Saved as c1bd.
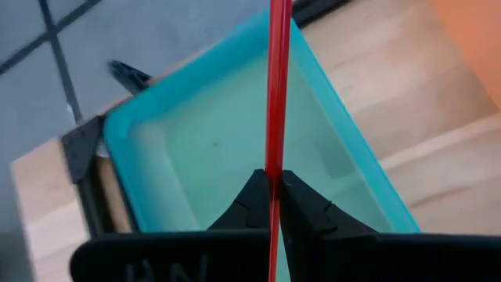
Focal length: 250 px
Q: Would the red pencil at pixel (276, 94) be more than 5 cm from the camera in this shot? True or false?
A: true
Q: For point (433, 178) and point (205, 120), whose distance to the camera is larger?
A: point (205, 120)
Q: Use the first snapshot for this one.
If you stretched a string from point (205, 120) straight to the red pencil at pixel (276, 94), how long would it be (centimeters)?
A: 18.5 cm
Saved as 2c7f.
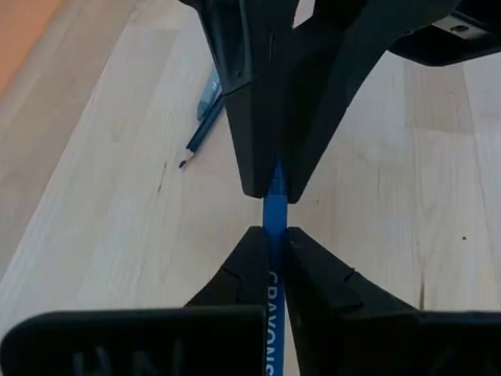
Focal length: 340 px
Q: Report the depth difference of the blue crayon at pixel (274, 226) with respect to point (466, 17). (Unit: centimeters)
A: -2.3 cm
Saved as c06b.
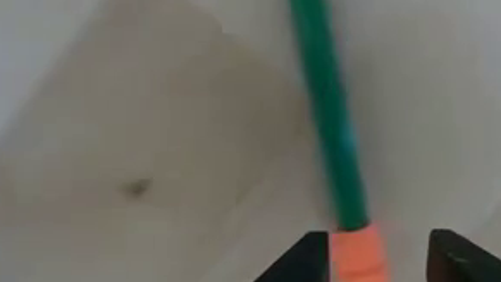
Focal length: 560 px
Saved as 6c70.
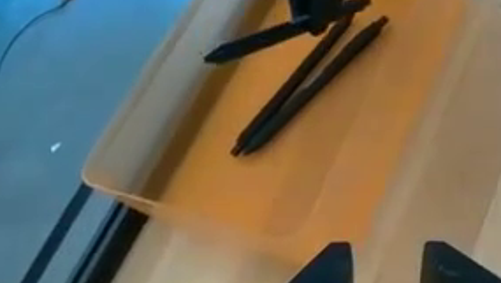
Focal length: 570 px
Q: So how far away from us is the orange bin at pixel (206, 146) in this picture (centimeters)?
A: 44.8 cm
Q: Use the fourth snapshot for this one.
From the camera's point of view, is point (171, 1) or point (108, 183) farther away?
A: point (171, 1)
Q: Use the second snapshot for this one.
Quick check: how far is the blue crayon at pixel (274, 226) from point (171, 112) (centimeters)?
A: 17.0 cm
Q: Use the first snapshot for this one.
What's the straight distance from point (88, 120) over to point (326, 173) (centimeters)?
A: 27.2 cm
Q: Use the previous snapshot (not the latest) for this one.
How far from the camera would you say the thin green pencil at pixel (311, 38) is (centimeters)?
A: 11.5 cm
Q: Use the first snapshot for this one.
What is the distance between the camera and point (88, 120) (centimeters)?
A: 29.4 cm
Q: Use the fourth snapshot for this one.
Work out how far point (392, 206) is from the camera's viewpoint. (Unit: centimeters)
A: 33.8 cm
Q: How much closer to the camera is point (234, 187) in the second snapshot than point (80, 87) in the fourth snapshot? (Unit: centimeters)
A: 205.9 cm
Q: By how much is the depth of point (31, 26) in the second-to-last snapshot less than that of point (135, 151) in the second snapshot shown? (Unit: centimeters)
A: 11.2 cm
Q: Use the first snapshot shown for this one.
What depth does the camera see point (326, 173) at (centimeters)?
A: 23.2 cm
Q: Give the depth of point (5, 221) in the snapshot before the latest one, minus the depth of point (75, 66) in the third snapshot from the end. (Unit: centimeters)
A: -13.7 cm
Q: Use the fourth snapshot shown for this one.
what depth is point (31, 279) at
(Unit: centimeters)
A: 179.3 cm
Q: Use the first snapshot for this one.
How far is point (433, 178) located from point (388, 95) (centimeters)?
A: 8.0 cm
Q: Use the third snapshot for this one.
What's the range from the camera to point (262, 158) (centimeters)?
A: 12.7 cm
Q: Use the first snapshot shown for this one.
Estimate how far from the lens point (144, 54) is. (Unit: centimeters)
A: 114.1 cm
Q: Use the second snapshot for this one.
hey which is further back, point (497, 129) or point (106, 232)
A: point (497, 129)
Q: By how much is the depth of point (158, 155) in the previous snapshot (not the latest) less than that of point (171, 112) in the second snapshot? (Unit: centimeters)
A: 12.1 cm
